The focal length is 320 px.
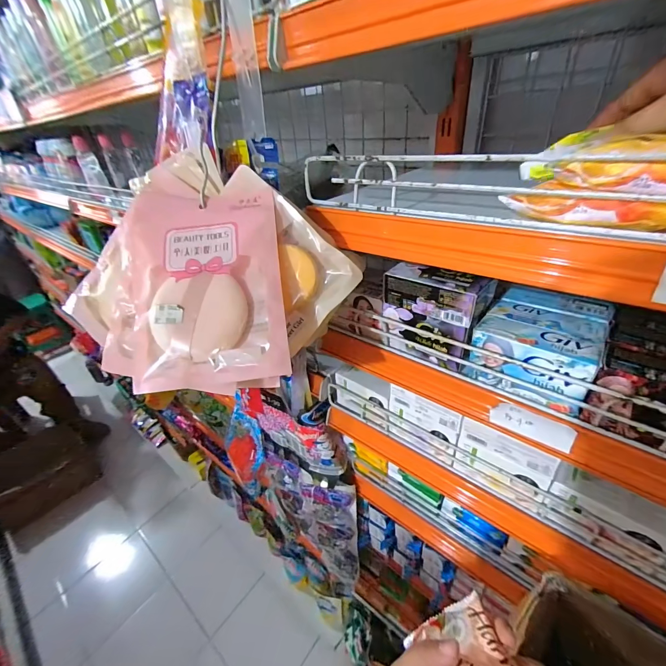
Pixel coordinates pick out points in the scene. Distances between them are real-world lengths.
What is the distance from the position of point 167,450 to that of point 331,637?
1.161 m

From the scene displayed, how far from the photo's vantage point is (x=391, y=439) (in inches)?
17.93

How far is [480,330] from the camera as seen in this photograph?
0.966 ft

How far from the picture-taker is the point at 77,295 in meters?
0.307

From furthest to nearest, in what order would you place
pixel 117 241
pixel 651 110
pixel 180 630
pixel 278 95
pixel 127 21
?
pixel 180 630
pixel 278 95
pixel 127 21
pixel 117 241
pixel 651 110

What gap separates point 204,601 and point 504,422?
163.0 cm

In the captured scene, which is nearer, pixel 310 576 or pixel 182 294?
pixel 182 294

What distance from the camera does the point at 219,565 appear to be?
1.445 metres

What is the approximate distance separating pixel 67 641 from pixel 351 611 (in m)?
1.088

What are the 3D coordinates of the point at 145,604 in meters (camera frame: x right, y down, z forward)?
(-0.755, 1.092, 1.298)

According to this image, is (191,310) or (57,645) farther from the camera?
(57,645)

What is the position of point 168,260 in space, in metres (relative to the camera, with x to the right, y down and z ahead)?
(-0.137, -0.060, 0.268)

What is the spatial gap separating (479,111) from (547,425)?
0.494 meters

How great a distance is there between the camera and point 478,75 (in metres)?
0.491

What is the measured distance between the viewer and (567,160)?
0.198 metres

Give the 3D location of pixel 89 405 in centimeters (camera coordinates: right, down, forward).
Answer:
(-164.4, 48.5, 217.7)

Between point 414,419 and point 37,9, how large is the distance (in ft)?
2.892

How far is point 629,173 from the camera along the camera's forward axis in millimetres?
187

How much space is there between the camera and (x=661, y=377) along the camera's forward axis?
0.226 metres

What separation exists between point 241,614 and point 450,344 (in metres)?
1.389

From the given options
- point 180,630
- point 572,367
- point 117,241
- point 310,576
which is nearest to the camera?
point 572,367

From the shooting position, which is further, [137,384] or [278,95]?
[278,95]

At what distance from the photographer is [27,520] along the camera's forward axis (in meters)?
1.574
